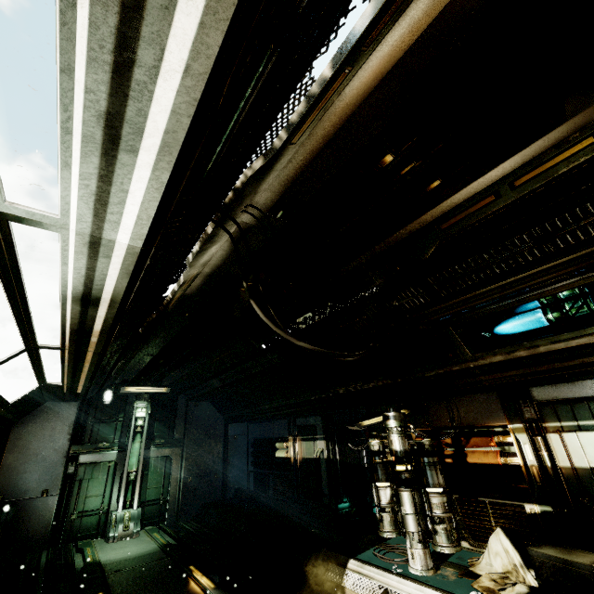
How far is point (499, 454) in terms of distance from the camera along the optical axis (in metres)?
5.50

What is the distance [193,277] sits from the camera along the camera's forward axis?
4.12 m

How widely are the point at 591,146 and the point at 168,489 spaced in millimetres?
13650

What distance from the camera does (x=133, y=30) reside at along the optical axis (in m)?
1.16

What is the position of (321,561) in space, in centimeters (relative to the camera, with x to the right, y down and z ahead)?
(48, 517, 579)

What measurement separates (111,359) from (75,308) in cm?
339

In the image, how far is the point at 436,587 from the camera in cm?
428

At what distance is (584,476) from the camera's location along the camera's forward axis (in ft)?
14.8

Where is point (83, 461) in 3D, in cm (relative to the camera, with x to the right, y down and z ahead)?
(-697, 537, 968)

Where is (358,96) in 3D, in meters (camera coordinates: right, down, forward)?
(0.43, -1.40, 2.09)

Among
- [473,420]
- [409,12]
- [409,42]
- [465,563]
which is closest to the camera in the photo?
[409,12]

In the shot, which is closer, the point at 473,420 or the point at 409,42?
the point at 409,42

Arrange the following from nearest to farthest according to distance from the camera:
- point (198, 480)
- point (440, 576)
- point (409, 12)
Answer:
point (409, 12)
point (440, 576)
point (198, 480)

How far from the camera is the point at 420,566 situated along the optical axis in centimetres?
472

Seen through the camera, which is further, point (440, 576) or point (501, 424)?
point (501, 424)

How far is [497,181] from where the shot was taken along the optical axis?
289 cm

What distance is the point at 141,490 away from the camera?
10289 mm

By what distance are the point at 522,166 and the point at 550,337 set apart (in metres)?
2.64

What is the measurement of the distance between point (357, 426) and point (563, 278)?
5.28 metres

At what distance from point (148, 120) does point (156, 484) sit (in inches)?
496

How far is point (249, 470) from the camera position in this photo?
1238 centimetres

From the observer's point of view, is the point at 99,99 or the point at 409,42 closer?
the point at 99,99

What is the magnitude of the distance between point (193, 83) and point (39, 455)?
40.3 ft
